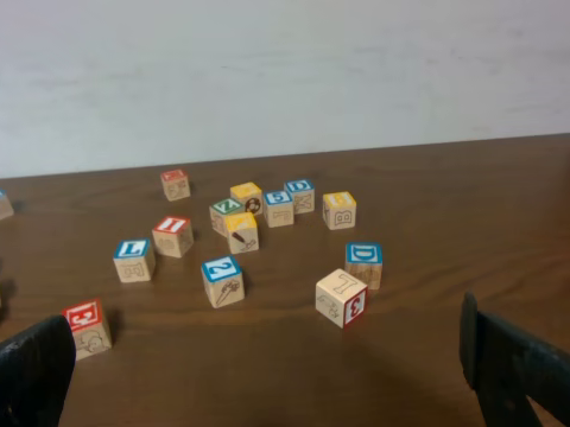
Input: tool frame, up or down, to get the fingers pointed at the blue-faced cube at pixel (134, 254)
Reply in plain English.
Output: In the tool frame, pointing straight at the blue-faced cube at pixel (134, 254) requires the gripper to move down.
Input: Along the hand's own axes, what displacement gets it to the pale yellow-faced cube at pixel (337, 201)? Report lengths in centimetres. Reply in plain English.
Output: Using the gripper's own axes, the move from the fingertips to the pale yellow-faced cube at pixel (337, 201) is 8.0 cm right, 10.0 cm down and 33.3 cm forward.
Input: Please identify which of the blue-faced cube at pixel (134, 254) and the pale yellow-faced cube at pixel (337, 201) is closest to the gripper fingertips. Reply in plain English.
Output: Given the blue-faced cube at pixel (134, 254) and the pale yellow-faced cube at pixel (337, 201), the closer one to the gripper is the blue-faced cube.
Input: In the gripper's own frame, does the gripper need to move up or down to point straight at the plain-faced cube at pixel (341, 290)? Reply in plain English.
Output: In the gripper frame, pointing straight at the plain-faced cube at pixel (341, 290) requires the gripper to move down.
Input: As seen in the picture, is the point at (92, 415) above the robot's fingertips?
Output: No.
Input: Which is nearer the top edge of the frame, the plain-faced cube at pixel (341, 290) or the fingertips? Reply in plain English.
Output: The plain-faced cube at pixel (341, 290) is nearer the top of the frame than the fingertips.
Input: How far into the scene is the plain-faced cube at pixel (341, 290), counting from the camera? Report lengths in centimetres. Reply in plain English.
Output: The plain-faced cube at pixel (341, 290) lies at roughly 31.4 cm from the camera.
